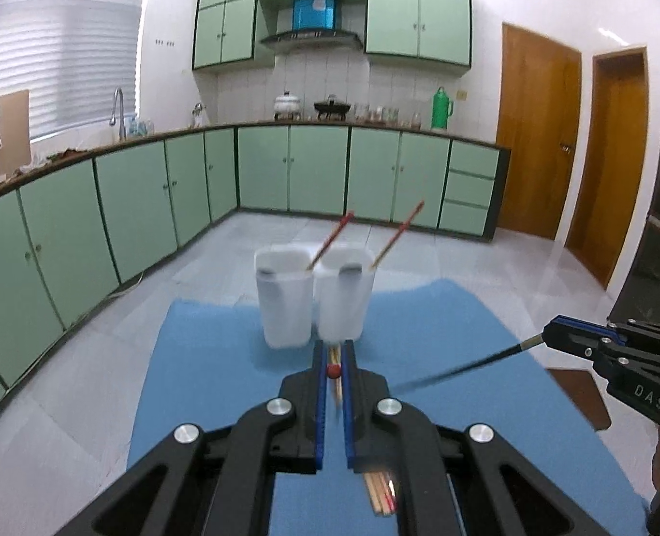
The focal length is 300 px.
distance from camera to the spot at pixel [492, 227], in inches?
79.9 in.
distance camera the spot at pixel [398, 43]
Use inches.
65.1 in.
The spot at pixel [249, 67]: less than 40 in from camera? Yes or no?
No.
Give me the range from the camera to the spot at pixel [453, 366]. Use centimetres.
36.8 cm.
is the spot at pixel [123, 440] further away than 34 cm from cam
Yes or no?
Yes.
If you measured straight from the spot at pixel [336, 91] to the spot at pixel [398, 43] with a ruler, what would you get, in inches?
31.1 in.
